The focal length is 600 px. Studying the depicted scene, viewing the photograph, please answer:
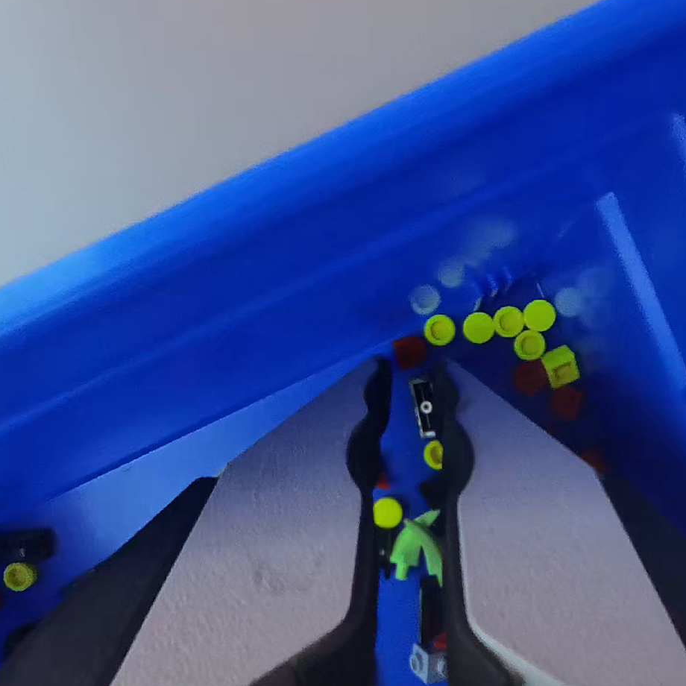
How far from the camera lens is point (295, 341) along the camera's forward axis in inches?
4.65

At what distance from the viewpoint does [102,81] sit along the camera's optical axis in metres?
0.174

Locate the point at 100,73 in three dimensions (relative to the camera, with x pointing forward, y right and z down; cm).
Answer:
(17.4, -6.0, -6.6)

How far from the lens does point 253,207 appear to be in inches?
2.52

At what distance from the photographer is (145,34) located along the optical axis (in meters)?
0.173

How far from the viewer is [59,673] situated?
6.6 cm

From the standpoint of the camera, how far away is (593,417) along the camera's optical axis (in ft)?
0.478

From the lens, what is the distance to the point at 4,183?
17.7 cm

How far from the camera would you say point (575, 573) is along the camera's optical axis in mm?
72

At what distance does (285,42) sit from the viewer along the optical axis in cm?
16.8
